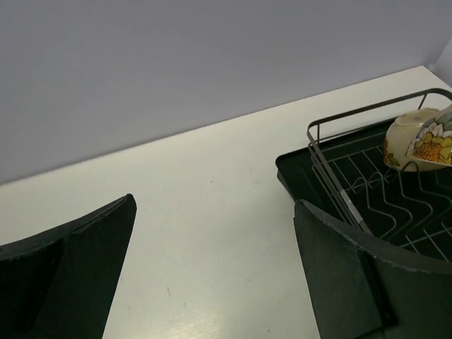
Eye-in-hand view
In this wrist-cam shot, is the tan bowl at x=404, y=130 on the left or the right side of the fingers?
Right
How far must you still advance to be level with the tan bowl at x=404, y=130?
23.6 cm
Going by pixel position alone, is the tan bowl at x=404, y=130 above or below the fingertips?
Above
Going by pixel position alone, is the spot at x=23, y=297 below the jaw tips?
Yes
